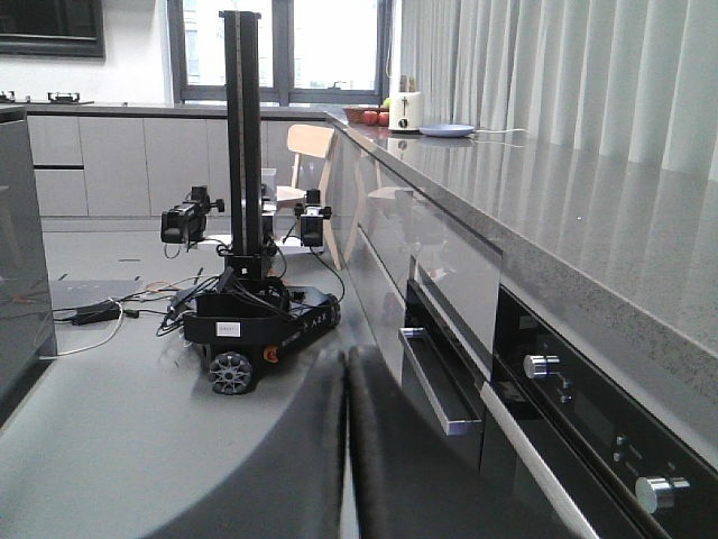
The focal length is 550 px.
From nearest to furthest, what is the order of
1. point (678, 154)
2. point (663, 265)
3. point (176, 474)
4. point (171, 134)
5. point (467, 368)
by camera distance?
point (663, 265) < point (467, 368) < point (678, 154) < point (176, 474) < point (171, 134)

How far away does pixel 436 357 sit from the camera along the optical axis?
107.3 cm

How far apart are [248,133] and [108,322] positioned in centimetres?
126.9

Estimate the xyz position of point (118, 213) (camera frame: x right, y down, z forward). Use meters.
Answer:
(-1.654, -0.220, 4.032)

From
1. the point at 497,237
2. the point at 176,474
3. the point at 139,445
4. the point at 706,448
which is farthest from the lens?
the point at 139,445

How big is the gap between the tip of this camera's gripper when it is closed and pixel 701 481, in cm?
45.0

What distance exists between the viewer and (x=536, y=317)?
69.8 cm

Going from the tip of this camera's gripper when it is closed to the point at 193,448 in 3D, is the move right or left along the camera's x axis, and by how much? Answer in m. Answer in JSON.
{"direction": "left", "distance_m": 0.407}

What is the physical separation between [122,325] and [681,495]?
2.407 meters

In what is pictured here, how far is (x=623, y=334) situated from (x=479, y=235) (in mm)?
347

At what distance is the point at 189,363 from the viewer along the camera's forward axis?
217.0 centimetres

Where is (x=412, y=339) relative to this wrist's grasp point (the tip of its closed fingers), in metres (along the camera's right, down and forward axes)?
(0.139, 0.172, 1.057)

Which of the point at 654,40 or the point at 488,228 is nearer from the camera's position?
the point at 488,228

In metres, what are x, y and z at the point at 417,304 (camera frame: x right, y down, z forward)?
(0.156, 0.133, 1.221)

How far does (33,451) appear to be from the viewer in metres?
1.642

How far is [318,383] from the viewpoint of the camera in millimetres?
100

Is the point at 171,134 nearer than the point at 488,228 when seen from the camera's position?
No

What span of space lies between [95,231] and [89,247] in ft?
1.272

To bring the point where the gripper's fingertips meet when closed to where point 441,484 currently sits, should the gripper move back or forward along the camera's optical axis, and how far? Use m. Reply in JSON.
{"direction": "back", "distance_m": 0.050}

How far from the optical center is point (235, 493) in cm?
6.9

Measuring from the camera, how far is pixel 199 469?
1.405m

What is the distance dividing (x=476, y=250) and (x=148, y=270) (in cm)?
277.6

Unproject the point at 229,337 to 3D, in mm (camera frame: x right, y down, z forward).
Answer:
(-362, 287, 1712)

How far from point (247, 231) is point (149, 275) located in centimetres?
155.1

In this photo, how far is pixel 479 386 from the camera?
877 mm

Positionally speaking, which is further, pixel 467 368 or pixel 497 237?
pixel 467 368

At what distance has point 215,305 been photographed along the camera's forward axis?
5.881ft
